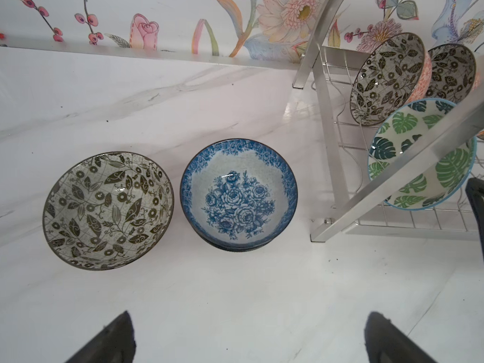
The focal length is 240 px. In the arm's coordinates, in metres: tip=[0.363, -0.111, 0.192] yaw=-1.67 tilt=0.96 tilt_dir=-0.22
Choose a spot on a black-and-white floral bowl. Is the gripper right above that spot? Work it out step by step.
Black-and-white floral bowl: at (108, 211)
Where the gripper would land: (223, 325)
Offset right in the image ≈ -0.135 m
Offset up in the image ≈ 0.109 m
Image right, in the arm's axes = (cos(yaw), sin(yaw)) = (cos(-1.67), sin(-1.67)) = (-0.099, -0.995)
Image up, in the arm's axes = (-sin(yaw), cos(yaw)) = (0.995, -0.099)
Move = offset right × image right + offset up × image up = -0.135 × (-0.099, -0.995) + 0.109 × (0.995, -0.099) = (0.122, 0.124) m
Target = tip + move = (0.363, -0.111) + (0.122, 0.124) = (0.485, 0.013) m
Length of the move = √(0.122² + 0.124²) = 0.174 m
Lined up (within 0.02 m)? 0.174 ≥ 0.02, so no
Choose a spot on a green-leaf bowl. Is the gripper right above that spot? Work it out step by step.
Green-leaf bowl: at (449, 169)
Where the gripper would land: (223, 325)
Offset right in the image ≈ 0.230 m
Offset up in the image ≈ 0.137 m
Image right, in the arm's axes = (cos(yaw), sin(yaw)) = (cos(-1.67), sin(-1.67)) = (-0.099, -0.995)
Image up, in the arm's axes = (-sin(yaw), cos(yaw)) = (0.995, -0.099)
Move = offset right × image right + offset up × image up = 0.230 × (-0.099, -0.995) + 0.137 × (0.995, -0.099) = (0.114, -0.242) m
Target = tip + move = (0.363, -0.111) + (0.114, -0.242) = (0.477, -0.353) m
Length of the move = √(0.114² + (-0.242)²) = 0.268 m
Lined up (within 0.02 m)? 0.268 ≥ 0.02, so no
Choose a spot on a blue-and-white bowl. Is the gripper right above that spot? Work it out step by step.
Blue-and-white bowl: at (239, 196)
Where the gripper would land: (223, 325)
Offset right in the image ≈ 0.011 m
Offset up in the image ≈ 0.130 m
Image right, in the arm's axes = (cos(yaw), sin(yaw)) = (cos(-1.67), sin(-1.67)) = (-0.099, -0.995)
Image up, in the arm's axes = (-sin(yaw), cos(yaw)) = (0.995, -0.099)
Move = offset right × image right + offset up × image up = 0.011 × (-0.099, -0.995) + 0.130 × (0.995, -0.099) = (0.128, -0.024) m
Target = tip + move = (0.363, -0.111) + (0.128, -0.024) = (0.491, -0.135) m
Length of the move = √(0.128² + (-0.024)²) = 0.130 m
Lined up (within 0.02 m)? 0.130 ≥ 0.02, so no
